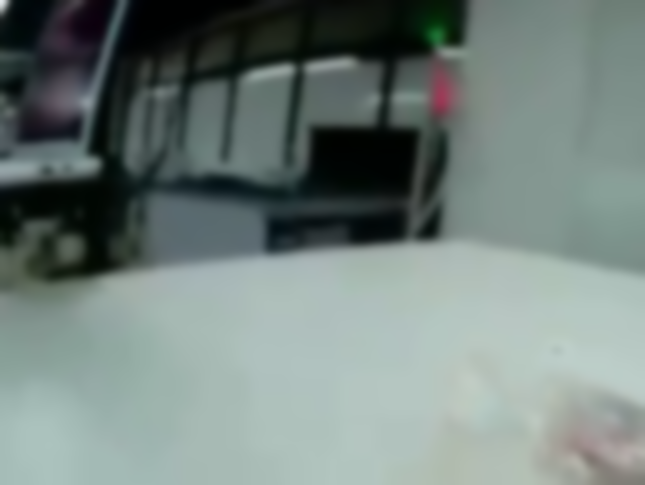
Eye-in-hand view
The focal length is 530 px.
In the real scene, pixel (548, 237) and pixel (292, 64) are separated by 2.16 m, point to point.
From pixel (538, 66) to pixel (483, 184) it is 0.55 m.
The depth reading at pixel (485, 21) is 2.08 m.
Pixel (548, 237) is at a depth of 1.92 m.
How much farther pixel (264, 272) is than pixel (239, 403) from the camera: 0.34 m.
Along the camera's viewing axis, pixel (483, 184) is 2.10 m out.
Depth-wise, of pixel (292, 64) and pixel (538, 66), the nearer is pixel (538, 66).
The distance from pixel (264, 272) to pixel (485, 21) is 1.93 m.
